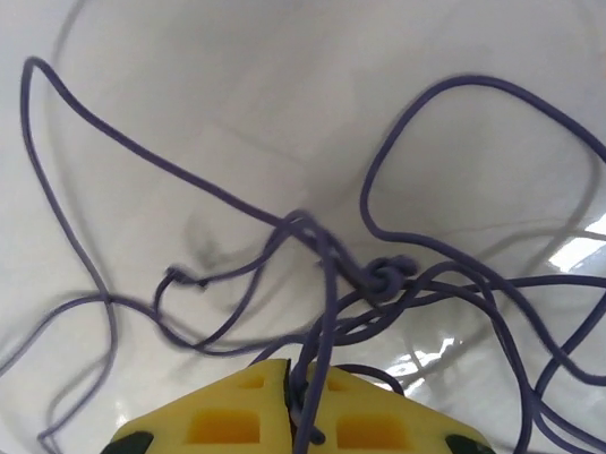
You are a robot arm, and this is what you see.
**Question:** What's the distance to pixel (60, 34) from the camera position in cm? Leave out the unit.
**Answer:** 10.7

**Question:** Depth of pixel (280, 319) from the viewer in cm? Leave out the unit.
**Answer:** 11.4

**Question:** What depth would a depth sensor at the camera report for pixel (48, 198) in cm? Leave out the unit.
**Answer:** 12.0

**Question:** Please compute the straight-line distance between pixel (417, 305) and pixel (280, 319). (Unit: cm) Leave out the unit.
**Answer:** 3.4

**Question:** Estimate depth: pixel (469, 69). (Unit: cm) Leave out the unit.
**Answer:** 9.0

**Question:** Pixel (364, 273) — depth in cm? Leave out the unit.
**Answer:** 10.4

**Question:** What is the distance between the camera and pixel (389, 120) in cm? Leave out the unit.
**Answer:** 9.6

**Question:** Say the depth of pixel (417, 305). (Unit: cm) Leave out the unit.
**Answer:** 10.5

